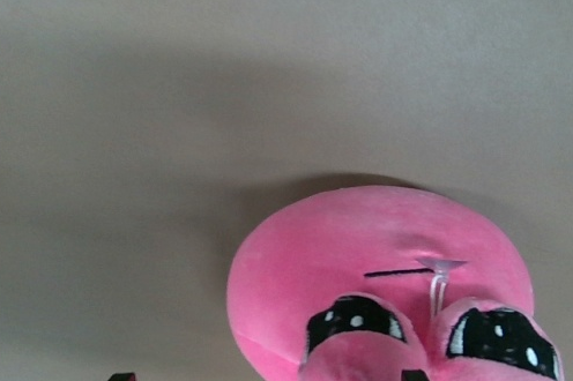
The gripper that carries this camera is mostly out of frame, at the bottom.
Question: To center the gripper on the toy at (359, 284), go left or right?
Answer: Right

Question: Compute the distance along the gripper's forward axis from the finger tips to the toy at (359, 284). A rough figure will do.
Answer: 2 inches

